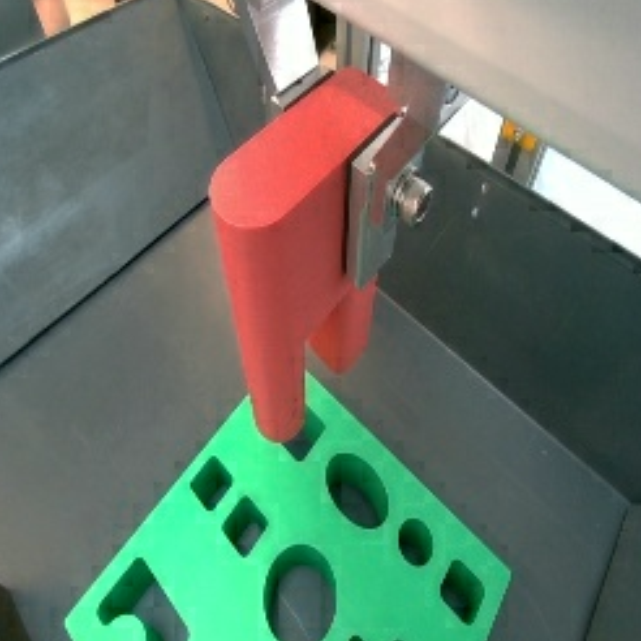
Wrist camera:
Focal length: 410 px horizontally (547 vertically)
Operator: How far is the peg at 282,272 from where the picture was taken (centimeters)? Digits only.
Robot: 11.0
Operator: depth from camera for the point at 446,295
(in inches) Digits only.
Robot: 17.1
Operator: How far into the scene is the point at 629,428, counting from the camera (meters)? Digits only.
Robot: 0.356
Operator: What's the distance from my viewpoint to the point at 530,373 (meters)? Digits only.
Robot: 0.401
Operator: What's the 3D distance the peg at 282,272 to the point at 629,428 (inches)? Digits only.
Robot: 15.0
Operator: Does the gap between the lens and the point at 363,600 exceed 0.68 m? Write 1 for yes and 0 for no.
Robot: 0
